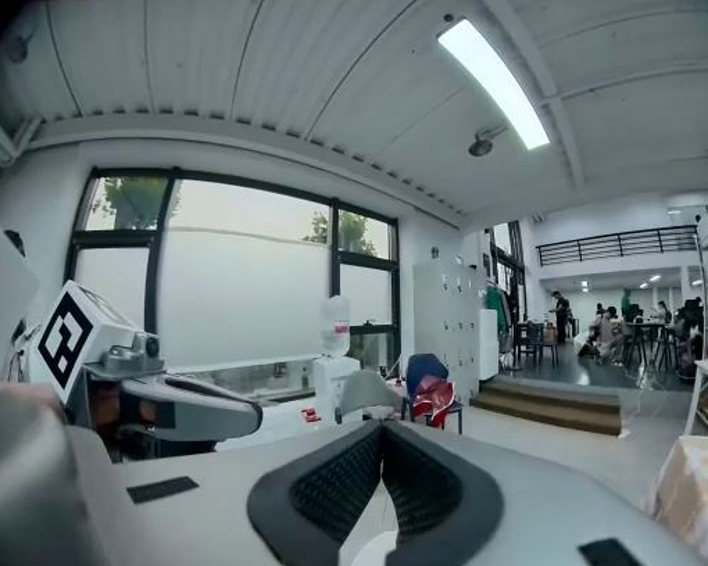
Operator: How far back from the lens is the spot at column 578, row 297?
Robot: about 367.3 cm
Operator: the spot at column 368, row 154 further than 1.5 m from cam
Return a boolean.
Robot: true
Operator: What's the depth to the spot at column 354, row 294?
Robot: about 245.5 cm
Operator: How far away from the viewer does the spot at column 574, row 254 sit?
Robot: about 378.4 cm
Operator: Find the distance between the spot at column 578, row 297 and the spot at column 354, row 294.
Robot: about 589.1 cm
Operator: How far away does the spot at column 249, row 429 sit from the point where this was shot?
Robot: about 13.4 cm
